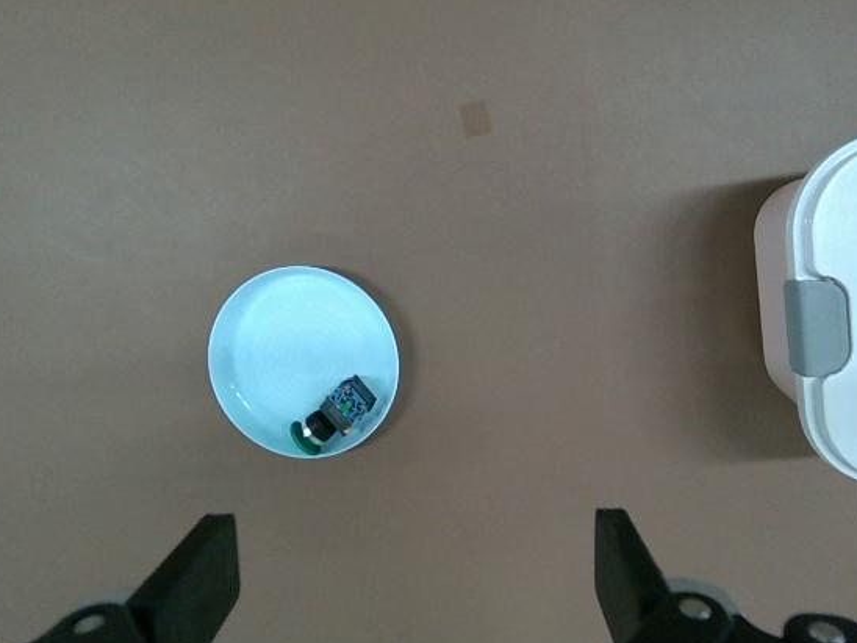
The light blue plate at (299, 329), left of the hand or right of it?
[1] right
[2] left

2

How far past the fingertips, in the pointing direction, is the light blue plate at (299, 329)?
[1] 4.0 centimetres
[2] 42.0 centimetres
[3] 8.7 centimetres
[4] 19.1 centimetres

2

